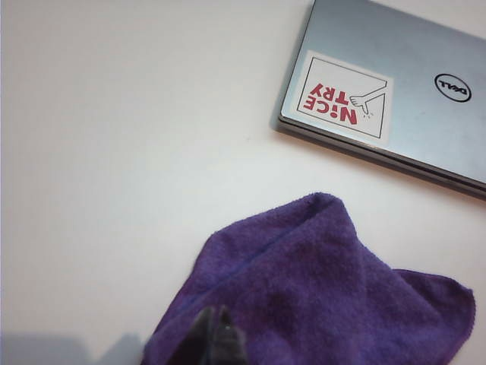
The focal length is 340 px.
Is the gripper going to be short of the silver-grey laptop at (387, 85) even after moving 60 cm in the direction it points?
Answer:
No
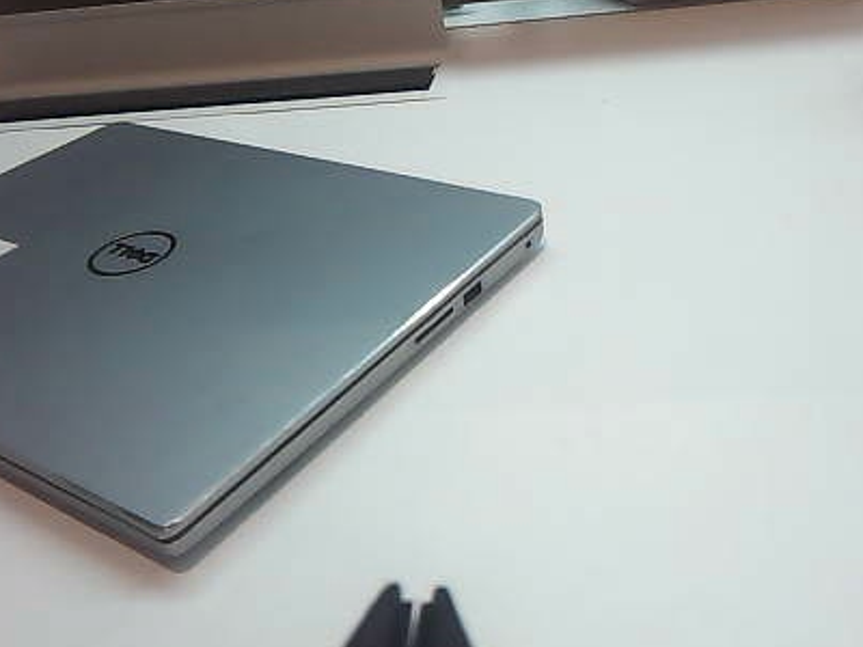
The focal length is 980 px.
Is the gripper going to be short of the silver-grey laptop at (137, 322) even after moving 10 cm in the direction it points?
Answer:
Yes
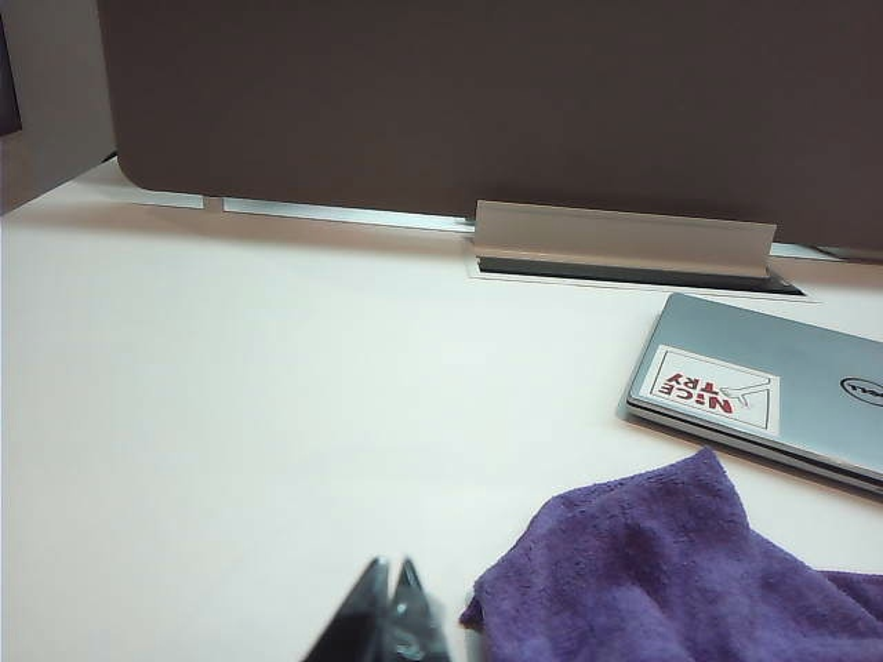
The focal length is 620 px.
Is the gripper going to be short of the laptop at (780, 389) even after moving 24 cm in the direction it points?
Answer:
Yes
